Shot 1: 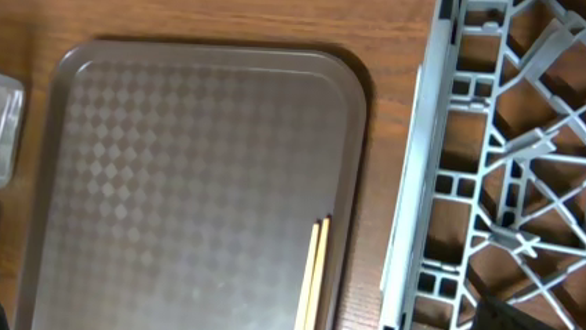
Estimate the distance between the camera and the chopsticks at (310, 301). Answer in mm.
about 338 millimetres
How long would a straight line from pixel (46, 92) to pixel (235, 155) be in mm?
about 221 millimetres
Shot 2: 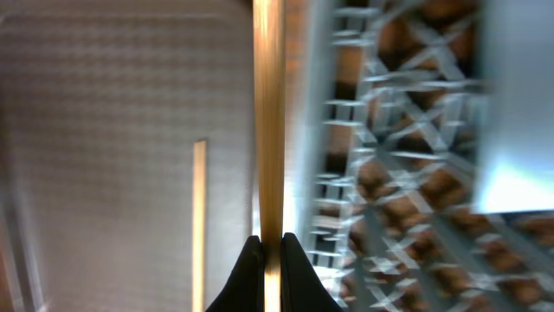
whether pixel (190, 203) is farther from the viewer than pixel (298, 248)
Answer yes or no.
yes
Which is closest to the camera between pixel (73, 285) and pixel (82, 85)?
pixel (82, 85)
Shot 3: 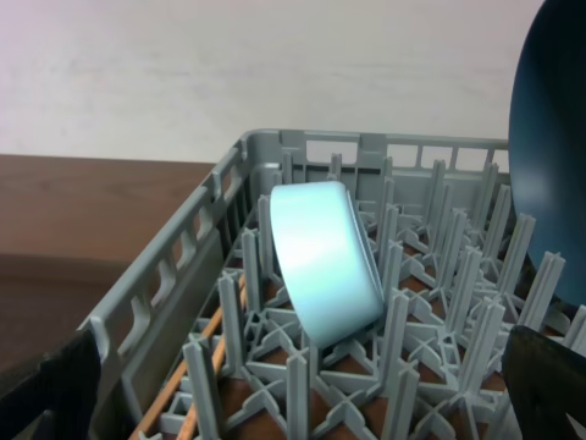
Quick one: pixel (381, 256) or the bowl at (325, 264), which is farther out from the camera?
pixel (381, 256)
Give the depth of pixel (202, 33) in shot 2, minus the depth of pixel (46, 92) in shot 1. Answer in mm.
-189 millimetres
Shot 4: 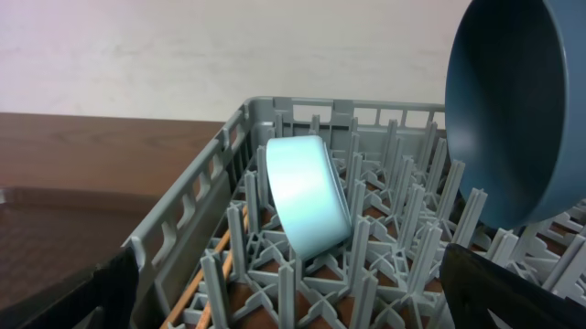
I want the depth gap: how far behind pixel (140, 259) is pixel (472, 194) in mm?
about 63 millimetres
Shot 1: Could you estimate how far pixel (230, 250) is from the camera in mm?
about 361 millimetres
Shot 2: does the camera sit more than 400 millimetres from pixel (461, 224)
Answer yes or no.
no
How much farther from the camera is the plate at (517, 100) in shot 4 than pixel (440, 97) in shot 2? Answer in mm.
68 millimetres
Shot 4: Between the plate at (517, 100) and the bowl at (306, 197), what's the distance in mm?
about 224 millimetres
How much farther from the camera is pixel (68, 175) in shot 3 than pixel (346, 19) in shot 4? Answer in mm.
79 millimetres
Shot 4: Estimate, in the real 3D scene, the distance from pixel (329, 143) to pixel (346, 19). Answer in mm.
about 231 millimetres
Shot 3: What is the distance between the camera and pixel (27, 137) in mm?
about 677 millimetres
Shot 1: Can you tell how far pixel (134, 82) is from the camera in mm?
about 398 millimetres
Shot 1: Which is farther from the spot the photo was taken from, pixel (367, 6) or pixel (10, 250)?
pixel (10, 250)
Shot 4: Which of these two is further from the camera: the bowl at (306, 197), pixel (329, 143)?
pixel (329, 143)
